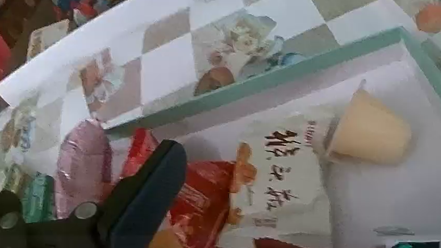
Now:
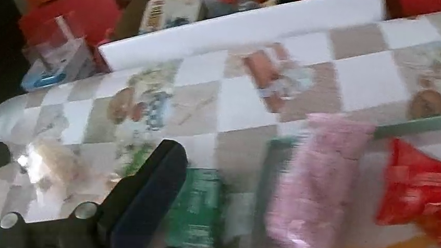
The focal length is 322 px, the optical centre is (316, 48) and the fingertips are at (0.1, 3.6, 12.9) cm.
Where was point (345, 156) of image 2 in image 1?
[82, 152]
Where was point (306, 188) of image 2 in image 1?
[59, 184]
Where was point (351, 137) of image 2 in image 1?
[84, 133]
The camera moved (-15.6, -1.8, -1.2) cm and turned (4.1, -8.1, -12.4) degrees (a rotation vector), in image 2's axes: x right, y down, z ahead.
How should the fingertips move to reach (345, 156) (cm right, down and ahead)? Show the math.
Same point in image 1: (82, 152)
Lens distortion: too large to triangulate
Depth by eye ~ 18.7 cm
Right of the camera ~ 1.7 cm
Down from the camera ~ 6.5 cm
From the fingertips = (right, down, depth) - fingertips = (1.7, 6.5, 18.7) - (0.1, 3.6, 12.9) = (1.6, 2.9, 5.8) cm
If I closed now, would that point be between the fingertips? no
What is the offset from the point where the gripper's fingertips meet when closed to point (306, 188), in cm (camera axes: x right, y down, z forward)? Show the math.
Same point in image 1: (59, 184)
Lens distortion: too large to triangulate
Depth by eye ~ 17.5 cm
Right of the camera ~ -0.6 cm
Down from the camera ~ 8.2 cm
From the fingertips = (right, down, depth) - fingertips = (-0.6, 8.2, 17.5) - (0.1, 3.6, 12.9) = (-0.7, 4.6, 4.6) cm
If I closed now, would that point be between the fingertips? no
